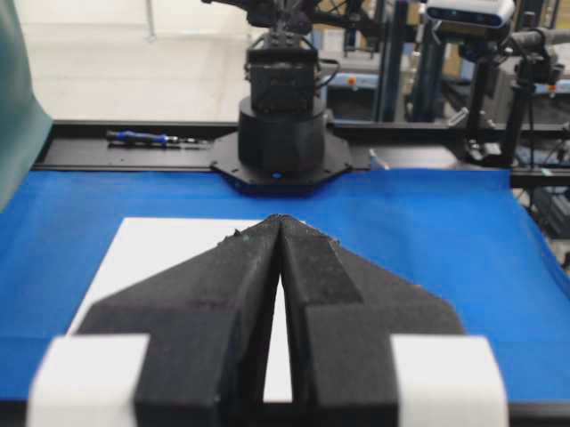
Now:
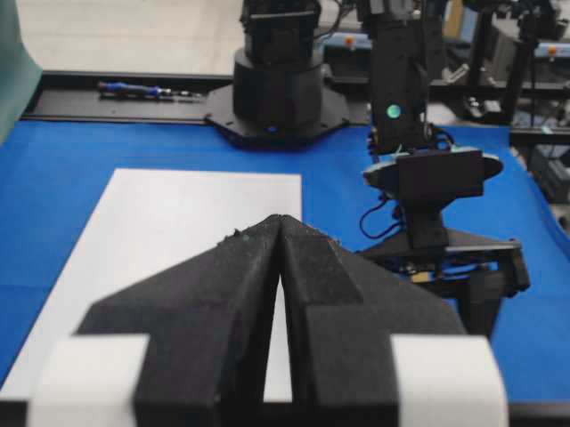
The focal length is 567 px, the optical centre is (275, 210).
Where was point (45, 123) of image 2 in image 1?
[56, 173]
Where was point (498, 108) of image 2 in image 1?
[498, 151]
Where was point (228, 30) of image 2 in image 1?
[233, 71]
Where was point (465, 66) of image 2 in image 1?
[464, 109]
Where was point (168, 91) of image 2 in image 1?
[175, 138]
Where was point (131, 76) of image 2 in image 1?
[139, 124]
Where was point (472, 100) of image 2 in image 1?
[472, 142]
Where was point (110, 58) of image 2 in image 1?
[118, 100]
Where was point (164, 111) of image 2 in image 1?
[171, 159]
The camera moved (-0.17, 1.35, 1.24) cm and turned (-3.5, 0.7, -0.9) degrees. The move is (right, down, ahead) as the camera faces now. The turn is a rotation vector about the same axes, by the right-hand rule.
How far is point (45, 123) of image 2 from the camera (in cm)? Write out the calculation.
Match in image 1: (56, 173)
Lens distortion: small
Without the rotation = (56, 173) rotated by (3.5, -0.7, 0.9) degrees = (48, 134)
Shift in y = 134 − 123 = 11 px
Pixels from centre = 134 − 210 = -76 px
Depth = (focal length × move down − pixels from centre × move ahead) / shift = (567 × 1.35 − (-76) × 1.24) / 11 = (765.45 − (-94.24)) / 11 = 859.69 / 11 = 78.2 cm
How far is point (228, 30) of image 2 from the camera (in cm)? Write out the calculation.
Match in image 1: (233, 71)
Lens distortion: small
Without the rotation = (233, 71) rotated by (3.5, -0.7, 0.9) degrees = (228, 33)
Shift in y = 33 − 30 = 3 px, too small to triangulate
Estimated depth ≈ 344.5 cm
